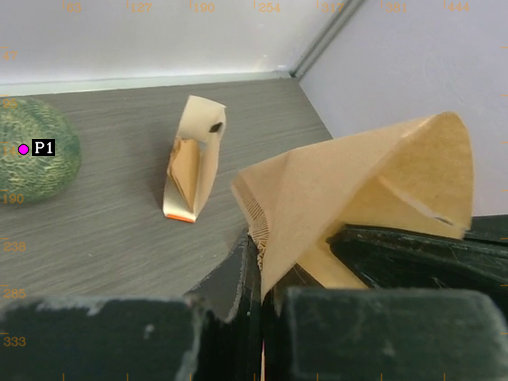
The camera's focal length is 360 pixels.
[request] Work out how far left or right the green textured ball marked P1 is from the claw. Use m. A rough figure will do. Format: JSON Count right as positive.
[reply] {"right_m": -0.25}
